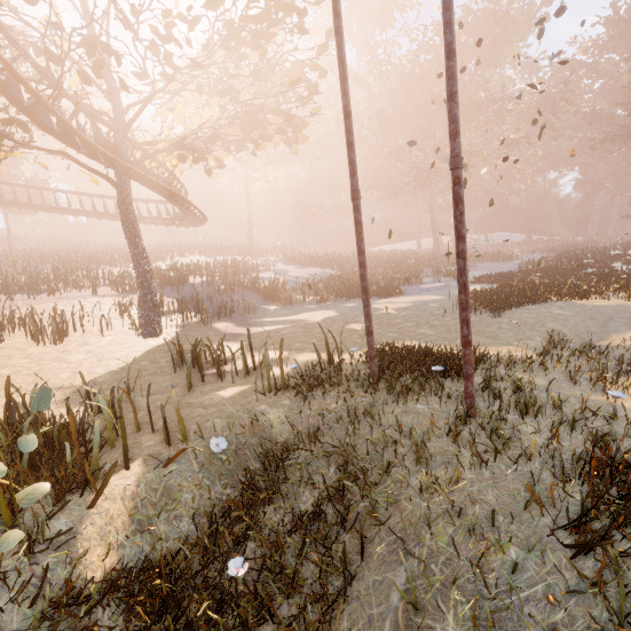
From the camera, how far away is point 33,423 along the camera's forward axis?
23.3ft

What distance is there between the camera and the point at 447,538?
3.70 meters

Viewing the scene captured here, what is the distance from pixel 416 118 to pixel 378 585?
171ft

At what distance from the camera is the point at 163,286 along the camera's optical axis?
78.6 ft

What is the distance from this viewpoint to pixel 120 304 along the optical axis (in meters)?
17.4

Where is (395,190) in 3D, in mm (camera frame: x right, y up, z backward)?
(10894, 16753, -49317)

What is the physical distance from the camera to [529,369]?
7.63m

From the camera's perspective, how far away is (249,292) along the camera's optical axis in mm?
23556

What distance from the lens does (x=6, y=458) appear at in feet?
18.6

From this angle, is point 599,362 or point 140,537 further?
point 599,362

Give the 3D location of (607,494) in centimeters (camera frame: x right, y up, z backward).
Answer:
(313, -192, -375)

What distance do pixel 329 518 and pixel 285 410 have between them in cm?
229

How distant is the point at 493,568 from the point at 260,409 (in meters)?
4.58

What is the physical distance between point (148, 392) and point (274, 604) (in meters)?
4.11

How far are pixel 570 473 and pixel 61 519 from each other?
19.6ft

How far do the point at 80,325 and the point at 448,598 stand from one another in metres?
16.8

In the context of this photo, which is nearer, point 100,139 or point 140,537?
point 140,537

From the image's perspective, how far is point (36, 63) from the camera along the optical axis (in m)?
10.9

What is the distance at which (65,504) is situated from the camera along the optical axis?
4.16m

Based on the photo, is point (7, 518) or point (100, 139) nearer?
point (7, 518)

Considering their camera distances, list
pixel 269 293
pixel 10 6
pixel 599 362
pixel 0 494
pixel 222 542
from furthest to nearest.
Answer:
pixel 269 293, pixel 10 6, pixel 599 362, pixel 222 542, pixel 0 494

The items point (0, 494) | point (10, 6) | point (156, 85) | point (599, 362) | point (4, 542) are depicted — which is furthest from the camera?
point (156, 85)

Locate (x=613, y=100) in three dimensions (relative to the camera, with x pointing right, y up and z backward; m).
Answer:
(46.67, 33.63, -56.08)
